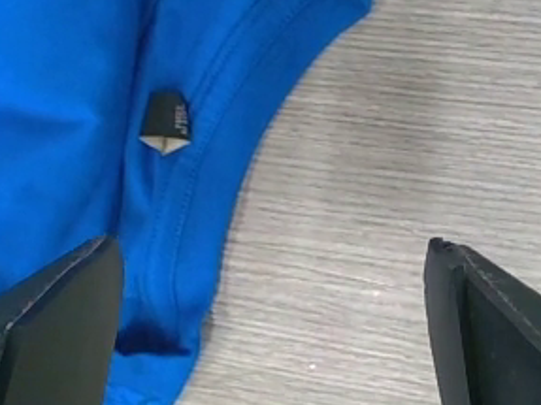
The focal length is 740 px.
Prompt: Tell me whether the spot at x=345, y=191 is closer to the camera than the spot at x=32, y=326. Answer yes or no.
Response: no

Prompt: How far from the camera would you say the spot at x=445, y=194 is, in meters?
Response: 0.231 m

Prompt: What's the range from the camera to the spot at x=368, y=113, in meters?
Response: 0.230 m

Prompt: Please compare the spot at x=300, y=164 and the spot at x=57, y=341 and say which is nearer to the camera.
Response: the spot at x=57, y=341

Prompt: depth of the spot at x=302, y=328
Give it in meters.
Response: 0.254 m

Prompt: Length of the straight line joining the spot at x=300, y=164 and the spot at x=368, y=113, in meters?
Response: 0.028 m

Prompt: Compute the norm of the vector from the spot at x=302, y=328 to the spot at x=445, y=194. Give it in meters.
Response: 0.067 m

